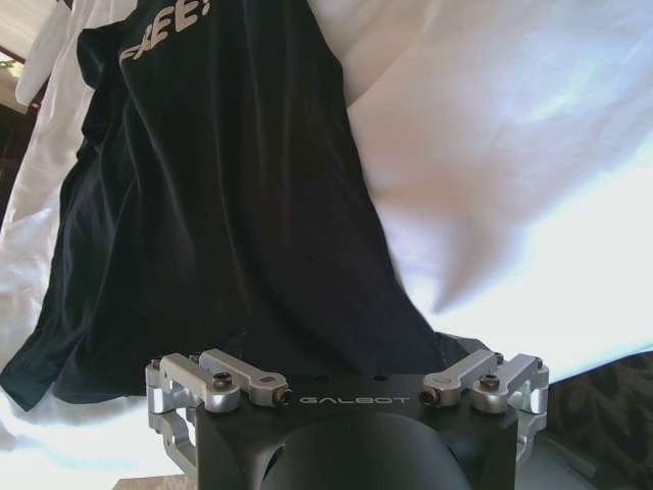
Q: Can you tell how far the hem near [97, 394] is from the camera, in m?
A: The depth is 0.335 m.
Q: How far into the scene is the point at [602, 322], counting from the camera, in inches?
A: The depth is 8.0 in.
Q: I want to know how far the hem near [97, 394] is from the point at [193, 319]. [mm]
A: The distance is about 120 mm.
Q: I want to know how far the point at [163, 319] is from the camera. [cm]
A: Close to 32.1 cm.
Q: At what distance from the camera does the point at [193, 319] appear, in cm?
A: Roughly 30.4 cm from the viewpoint.
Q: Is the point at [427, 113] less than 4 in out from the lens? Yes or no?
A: No
